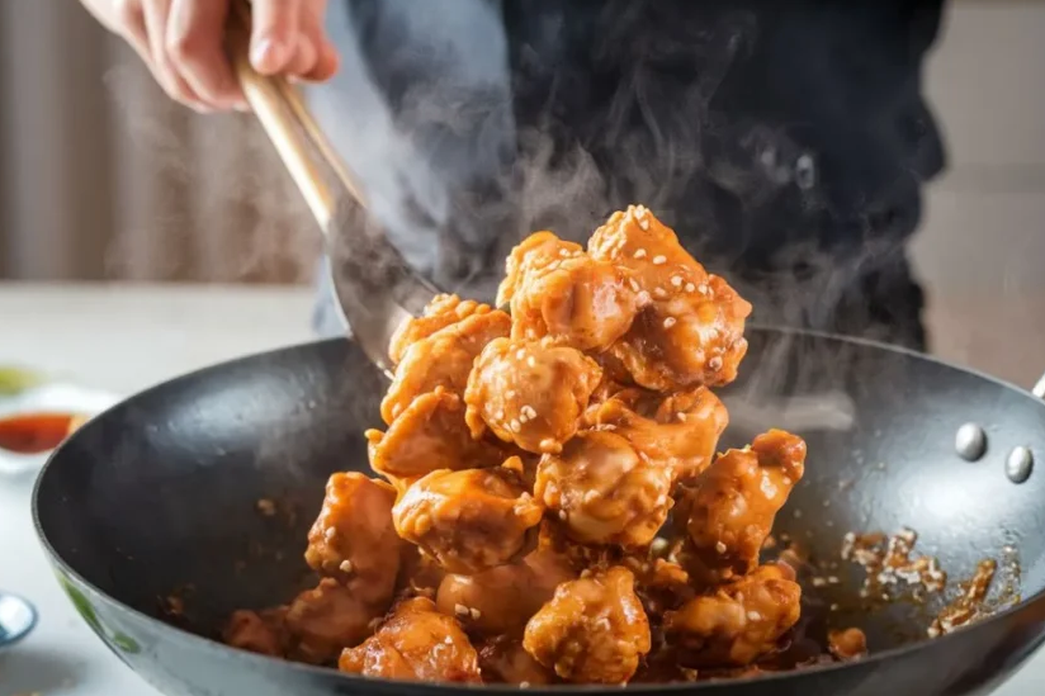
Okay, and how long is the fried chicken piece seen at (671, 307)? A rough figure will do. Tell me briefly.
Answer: I'd guess 7 cm.
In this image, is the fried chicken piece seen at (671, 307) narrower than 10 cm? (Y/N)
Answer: Y
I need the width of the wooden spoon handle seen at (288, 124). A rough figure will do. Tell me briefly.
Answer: Just about 2 cm.
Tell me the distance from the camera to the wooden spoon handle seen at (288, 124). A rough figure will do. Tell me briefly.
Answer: Looks like 90 cm.
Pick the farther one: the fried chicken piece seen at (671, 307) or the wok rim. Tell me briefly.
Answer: The fried chicken piece.
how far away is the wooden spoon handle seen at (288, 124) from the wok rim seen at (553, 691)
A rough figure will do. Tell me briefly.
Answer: Roughly 34 cm.
